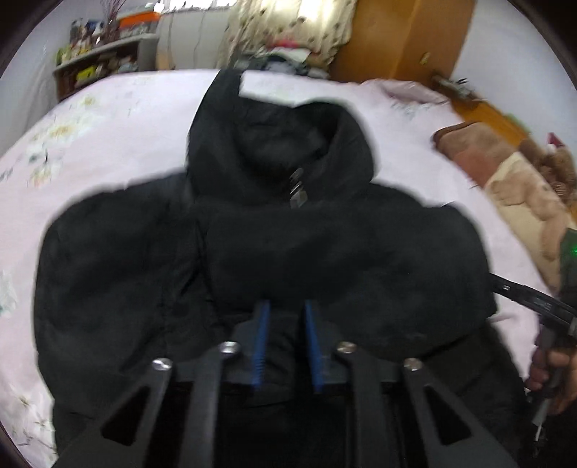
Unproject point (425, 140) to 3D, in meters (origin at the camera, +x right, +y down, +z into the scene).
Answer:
(0.542, -0.420, 0.664)

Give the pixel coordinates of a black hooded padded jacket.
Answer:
[281,245]

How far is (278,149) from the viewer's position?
252 mm

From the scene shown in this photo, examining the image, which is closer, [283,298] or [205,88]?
[283,298]

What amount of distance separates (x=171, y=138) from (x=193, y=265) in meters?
0.256

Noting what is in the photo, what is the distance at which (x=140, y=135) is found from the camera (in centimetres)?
27.2

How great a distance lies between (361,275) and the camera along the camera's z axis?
148 millimetres

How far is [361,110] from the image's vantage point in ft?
2.095

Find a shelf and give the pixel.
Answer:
[105, 64]

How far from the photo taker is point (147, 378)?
0.056 metres

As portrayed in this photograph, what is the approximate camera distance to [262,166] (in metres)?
0.221

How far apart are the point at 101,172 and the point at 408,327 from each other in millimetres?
367

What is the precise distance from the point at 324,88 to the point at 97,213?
37.48 inches

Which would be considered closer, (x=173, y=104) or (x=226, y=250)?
(x=226, y=250)

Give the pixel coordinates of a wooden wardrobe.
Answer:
[404, 39]

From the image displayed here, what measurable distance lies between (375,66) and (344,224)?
1521 millimetres

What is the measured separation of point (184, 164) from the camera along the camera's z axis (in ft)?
0.814

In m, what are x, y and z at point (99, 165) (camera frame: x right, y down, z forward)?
(-0.254, -0.114, 0.213)

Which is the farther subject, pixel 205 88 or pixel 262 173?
pixel 205 88

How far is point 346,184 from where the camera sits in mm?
249
